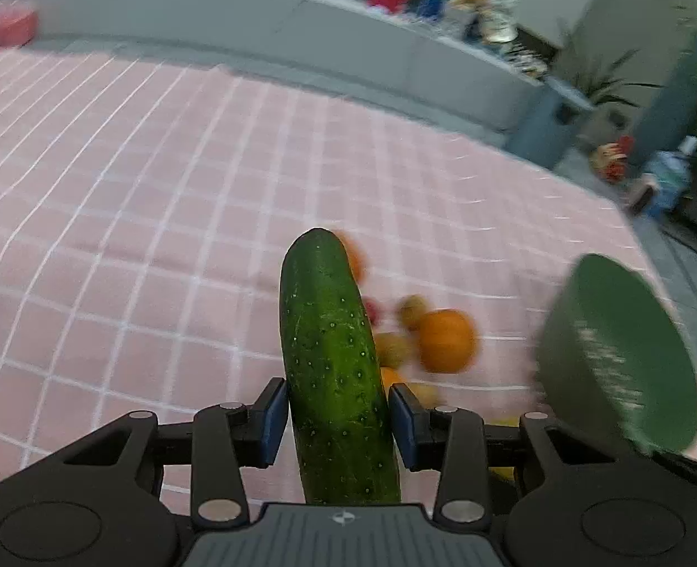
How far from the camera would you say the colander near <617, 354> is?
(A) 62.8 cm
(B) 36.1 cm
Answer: (B) 36.1 cm
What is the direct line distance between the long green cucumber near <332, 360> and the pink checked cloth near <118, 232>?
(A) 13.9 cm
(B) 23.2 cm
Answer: (B) 23.2 cm
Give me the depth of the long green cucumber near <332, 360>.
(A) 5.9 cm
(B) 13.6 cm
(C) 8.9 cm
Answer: (B) 13.6 cm
